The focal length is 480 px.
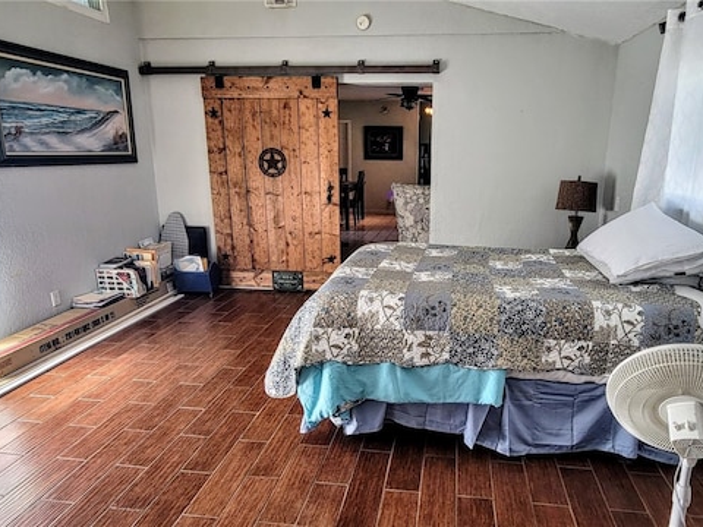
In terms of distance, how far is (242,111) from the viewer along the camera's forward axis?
4558 mm

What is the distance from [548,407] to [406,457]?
674mm

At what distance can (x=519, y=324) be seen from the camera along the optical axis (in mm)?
1968

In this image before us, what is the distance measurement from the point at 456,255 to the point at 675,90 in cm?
155

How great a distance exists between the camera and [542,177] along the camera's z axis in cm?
417

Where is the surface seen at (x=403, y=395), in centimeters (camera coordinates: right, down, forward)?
(24, 59, 212)

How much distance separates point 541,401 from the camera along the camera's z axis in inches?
80.9

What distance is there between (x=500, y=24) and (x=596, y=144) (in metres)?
1.32

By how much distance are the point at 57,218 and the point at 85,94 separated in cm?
101

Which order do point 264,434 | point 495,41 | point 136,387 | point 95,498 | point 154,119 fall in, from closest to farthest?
point 95,498 → point 264,434 → point 136,387 → point 495,41 → point 154,119

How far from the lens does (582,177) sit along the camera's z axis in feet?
13.5

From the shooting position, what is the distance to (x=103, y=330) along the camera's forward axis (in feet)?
12.4

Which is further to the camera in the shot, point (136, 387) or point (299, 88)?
point (299, 88)

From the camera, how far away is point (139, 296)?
4.16m

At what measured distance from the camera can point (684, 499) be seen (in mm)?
1097

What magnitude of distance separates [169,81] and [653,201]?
4.20m

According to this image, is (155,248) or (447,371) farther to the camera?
(155,248)

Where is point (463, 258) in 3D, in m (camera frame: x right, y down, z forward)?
(0.67, -0.03, 2.78)

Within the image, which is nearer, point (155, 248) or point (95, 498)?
point (95, 498)

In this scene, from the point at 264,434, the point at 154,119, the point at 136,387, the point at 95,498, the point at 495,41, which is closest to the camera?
the point at 95,498

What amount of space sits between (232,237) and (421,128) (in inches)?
229

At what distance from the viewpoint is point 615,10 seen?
9.91ft

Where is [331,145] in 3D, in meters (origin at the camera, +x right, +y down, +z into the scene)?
(-0.17, -1.10, 4.49)
